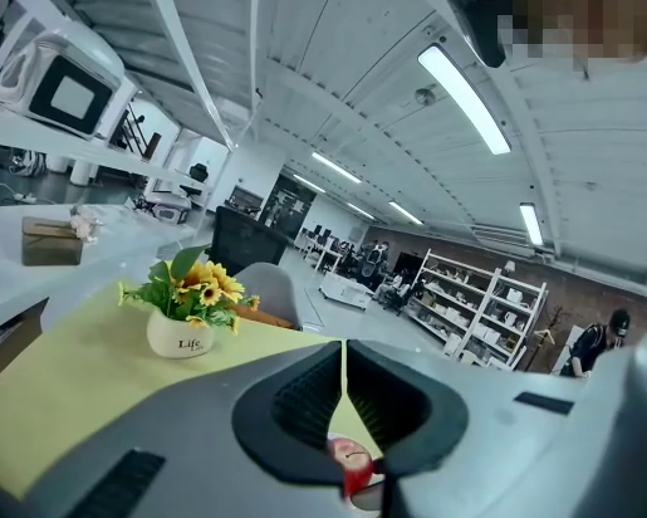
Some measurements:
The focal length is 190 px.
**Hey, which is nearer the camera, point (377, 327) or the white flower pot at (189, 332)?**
The nearer one is the white flower pot at (189, 332).

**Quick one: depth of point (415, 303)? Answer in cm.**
It's 457.1 cm away.

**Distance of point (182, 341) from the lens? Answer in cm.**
Somewhere near 27.3 cm.

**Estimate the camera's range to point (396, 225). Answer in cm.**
Its depth is about 504.1 cm.

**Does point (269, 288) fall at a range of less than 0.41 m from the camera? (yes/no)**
no

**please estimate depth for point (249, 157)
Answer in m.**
About 4.388 m from the camera.

